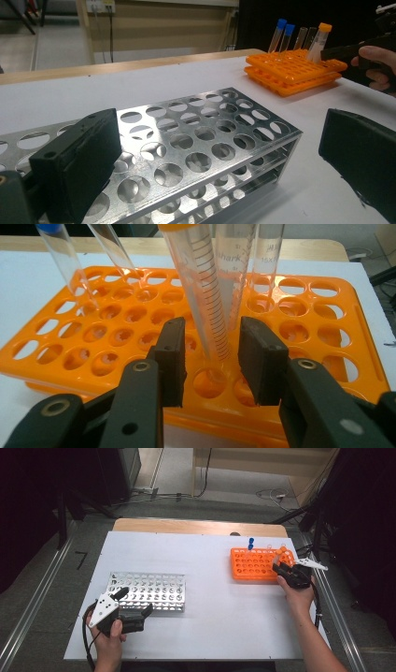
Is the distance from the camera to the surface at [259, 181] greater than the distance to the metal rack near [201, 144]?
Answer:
yes
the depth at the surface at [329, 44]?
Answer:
108.5 cm
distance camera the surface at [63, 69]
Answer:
44.8 cm
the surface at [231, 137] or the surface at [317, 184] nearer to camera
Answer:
the surface at [231, 137]
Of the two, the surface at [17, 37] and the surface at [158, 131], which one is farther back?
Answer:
the surface at [17, 37]
